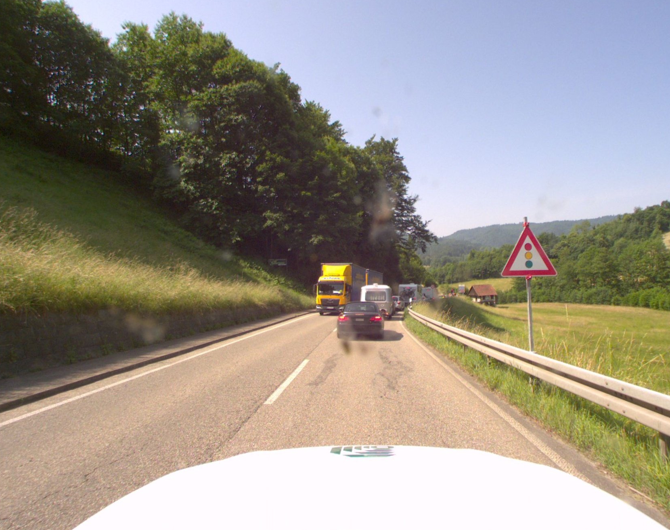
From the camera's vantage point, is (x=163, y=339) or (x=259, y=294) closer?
(x=163, y=339)

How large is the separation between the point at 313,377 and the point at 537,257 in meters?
4.41

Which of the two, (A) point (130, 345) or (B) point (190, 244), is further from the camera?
(B) point (190, 244)

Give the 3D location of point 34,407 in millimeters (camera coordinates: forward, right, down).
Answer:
(5695, -4262, 2017)

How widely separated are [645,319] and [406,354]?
8753 centimetres

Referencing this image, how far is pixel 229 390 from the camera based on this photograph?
6.54 m

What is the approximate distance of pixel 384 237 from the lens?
57524 mm

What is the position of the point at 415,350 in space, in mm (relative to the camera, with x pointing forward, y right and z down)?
(11029, 2346, 2430)

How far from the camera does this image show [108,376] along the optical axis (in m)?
7.98

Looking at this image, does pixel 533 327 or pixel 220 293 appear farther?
pixel 533 327

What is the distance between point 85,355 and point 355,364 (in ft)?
21.3

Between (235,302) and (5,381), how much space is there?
537 inches

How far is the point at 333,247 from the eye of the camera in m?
43.9

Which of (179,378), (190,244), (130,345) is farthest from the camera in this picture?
(190,244)

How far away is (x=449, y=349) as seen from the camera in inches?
372

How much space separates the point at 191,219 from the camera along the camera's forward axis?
4329 centimetres

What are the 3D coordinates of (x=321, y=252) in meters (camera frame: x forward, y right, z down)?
(42.97, -1.30, -1.30)

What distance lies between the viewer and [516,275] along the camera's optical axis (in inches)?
217

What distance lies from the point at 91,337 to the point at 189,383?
453 cm

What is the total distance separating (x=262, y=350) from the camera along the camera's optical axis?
11229 mm

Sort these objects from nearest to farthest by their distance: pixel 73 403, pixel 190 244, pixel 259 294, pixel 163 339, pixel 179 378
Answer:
pixel 73 403, pixel 179 378, pixel 163 339, pixel 259 294, pixel 190 244

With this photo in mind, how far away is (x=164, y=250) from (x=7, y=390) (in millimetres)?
23553

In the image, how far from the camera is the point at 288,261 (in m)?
52.8
